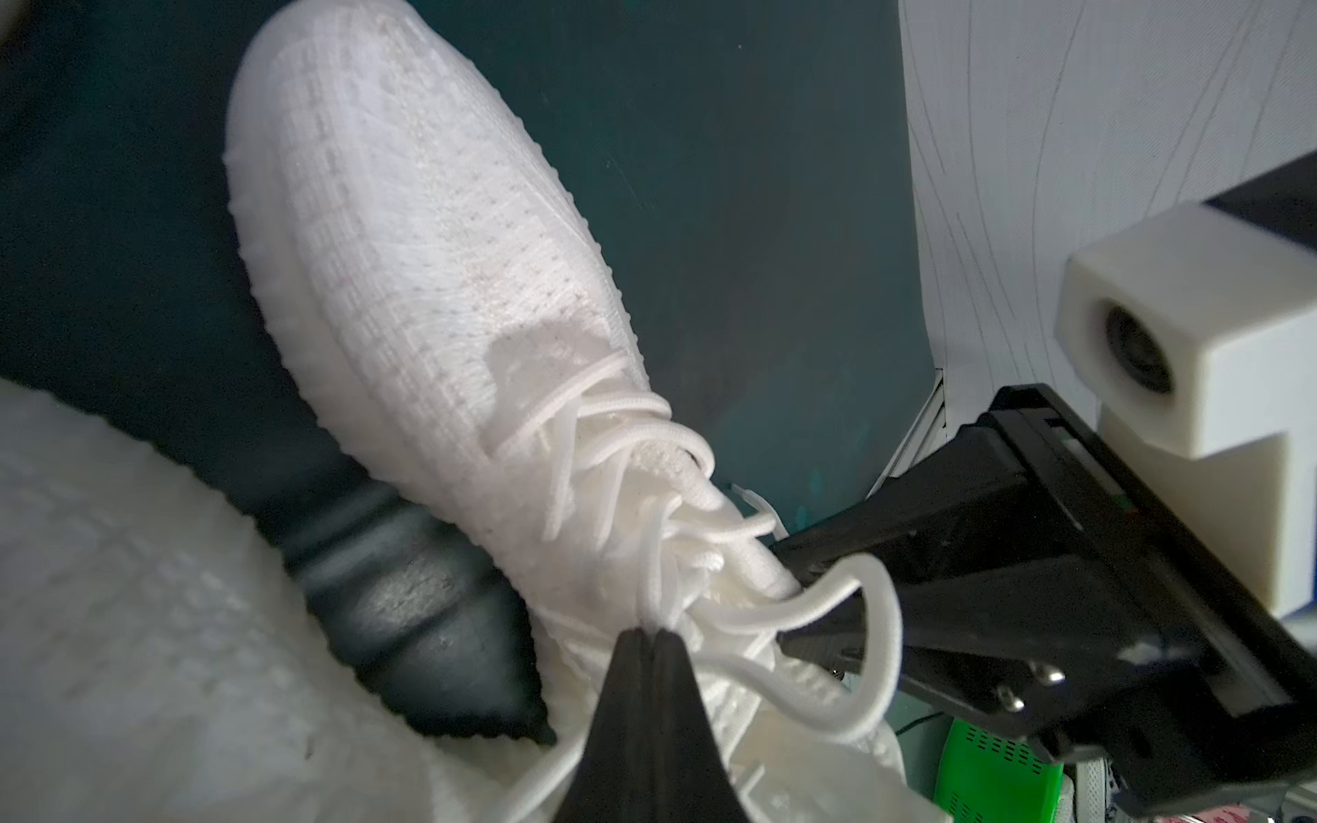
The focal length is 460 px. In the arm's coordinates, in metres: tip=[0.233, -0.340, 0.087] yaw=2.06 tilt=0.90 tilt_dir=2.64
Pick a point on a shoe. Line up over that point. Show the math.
Shoe: at (436, 293)
Where the gripper would land: (598, 629)
Gap right in the image ≈ -0.029 m
Gap up in the image ≈ 0.071 m
Image right, in the arm's axes = (cos(yaw), sin(yaw)) = (cos(2.06), sin(2.06)) = (-0.470, 0.883)
Image up, in the arm's axes = (-sin(yaw), cos(yaw)) = (-0.883, -0.470)
Move = gap right * image right + gap up * image up = -0.029 * (-0.470, 0.883) + 0.071 * (-0.883, -0.470) = (-0.049, -0.059) m
Goal = tip + move = (0.233, -0.340) + (-0.049, -0.059) = (0.184, -0.399) m
Length of the move = sqrt((-0.049)^2 + (-0.059)^2) = 0.077 m
Lined up to begin with (within 0.02 m)? 0.077 >= 0.02, so no
